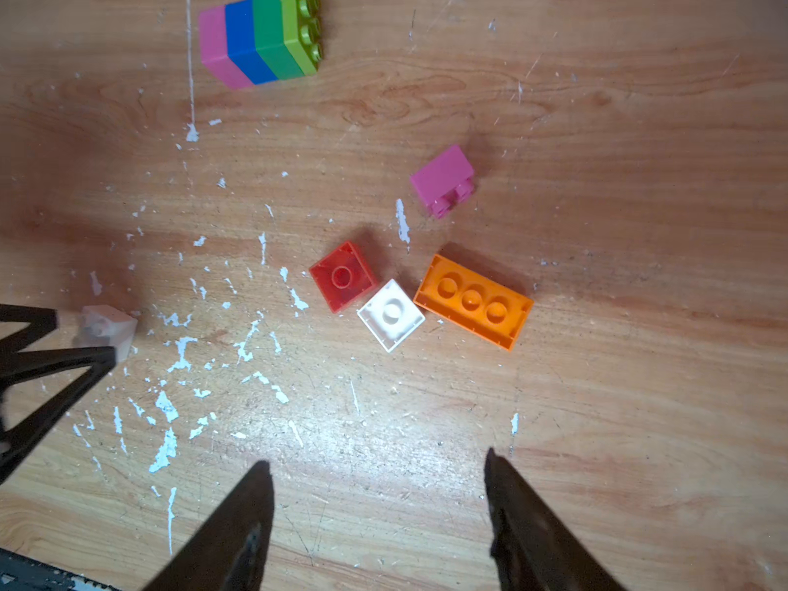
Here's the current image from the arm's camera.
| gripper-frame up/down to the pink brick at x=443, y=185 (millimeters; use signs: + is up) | 53 |
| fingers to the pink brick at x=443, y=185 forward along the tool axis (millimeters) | 128 |
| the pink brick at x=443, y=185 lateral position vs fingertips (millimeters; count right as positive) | 34 |
